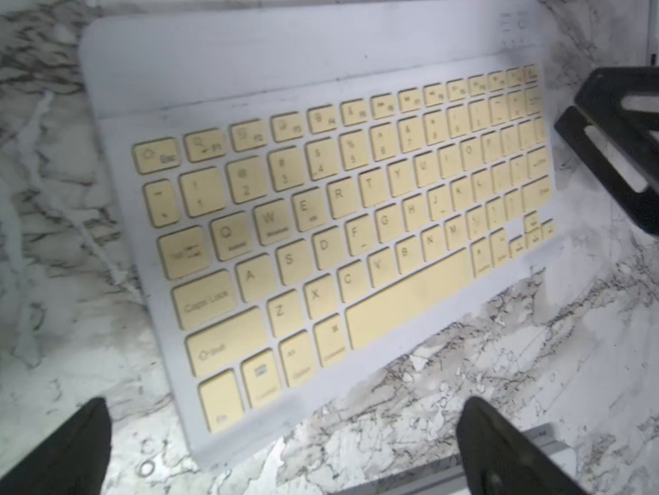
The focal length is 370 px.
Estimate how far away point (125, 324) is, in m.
0.12
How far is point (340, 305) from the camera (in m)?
0.16
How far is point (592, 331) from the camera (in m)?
0.27
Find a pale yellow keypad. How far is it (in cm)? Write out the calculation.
Position in the image: (156, 155)
Edge pixels: (134, 160), (178, 151)
Size in the image = √((178 - 134)² + (160 - 151)²) = 45 px
Physical size ≈ 1.4 cm
Depth = focal length · physical size / size in the image = 370 · 1.4 / 45 = 11.5 cm
